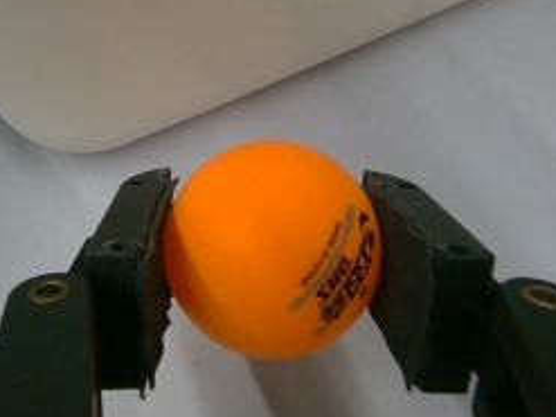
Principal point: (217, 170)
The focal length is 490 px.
**Question:** Measured from the camera, what are the coordinates of the orange ping-pong ball along x right, y down, z forward? Please use cm.
**Answer:** (0.6, 1.0, 6.4)

